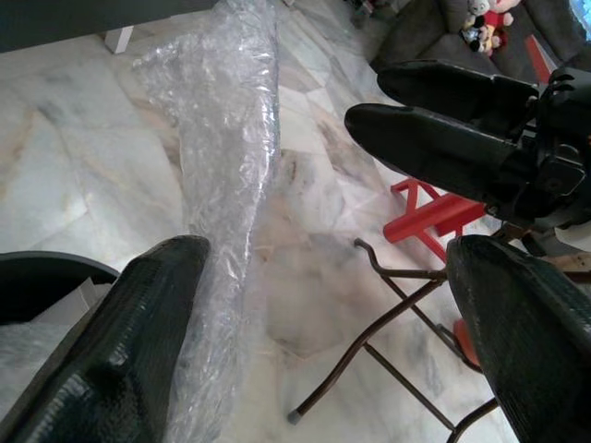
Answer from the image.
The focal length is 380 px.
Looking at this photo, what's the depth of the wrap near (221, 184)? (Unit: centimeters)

Roughly 11 centimetres.

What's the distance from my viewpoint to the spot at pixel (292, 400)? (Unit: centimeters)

Roughly 87 centimetres.

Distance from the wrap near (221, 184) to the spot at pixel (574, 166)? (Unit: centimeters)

Roughly 12 centimetres.

